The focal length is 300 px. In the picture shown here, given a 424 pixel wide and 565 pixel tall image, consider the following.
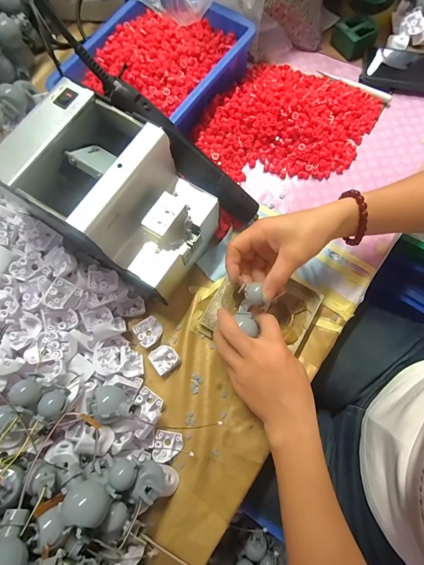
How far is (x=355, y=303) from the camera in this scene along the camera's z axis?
376mm

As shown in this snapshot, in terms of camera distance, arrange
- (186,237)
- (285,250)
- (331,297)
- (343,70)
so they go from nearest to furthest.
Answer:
(285,250)
(186,237)
(331,297)
(343,70)

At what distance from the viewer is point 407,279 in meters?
0.772

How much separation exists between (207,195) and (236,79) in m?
0.245

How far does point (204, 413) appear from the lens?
0.344 meters

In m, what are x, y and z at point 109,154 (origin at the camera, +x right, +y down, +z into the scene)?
(-0.105, -0.131, 0.325)

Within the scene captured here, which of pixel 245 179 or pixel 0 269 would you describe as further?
pixel 245 179

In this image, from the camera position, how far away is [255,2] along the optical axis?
1.455ft

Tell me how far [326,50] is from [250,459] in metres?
0.631

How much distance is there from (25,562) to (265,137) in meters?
0.521

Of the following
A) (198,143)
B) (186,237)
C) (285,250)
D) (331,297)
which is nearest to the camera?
(285,250)

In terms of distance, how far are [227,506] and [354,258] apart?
0.338 meters

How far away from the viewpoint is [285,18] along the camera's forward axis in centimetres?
47.4

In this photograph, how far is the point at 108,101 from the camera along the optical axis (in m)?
0.307

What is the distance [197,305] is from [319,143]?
0.285 metres

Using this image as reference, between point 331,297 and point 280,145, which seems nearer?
point 331,297

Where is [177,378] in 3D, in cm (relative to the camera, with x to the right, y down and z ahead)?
(-4.1, 11.8, 35.9)

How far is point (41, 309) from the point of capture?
327 mm

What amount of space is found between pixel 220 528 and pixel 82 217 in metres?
0.350

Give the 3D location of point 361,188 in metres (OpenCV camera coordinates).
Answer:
(0.214, -0.133, 0.429)

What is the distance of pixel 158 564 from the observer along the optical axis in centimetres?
30.4

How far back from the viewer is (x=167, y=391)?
1.167 ft

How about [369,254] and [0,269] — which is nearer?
[0,269]
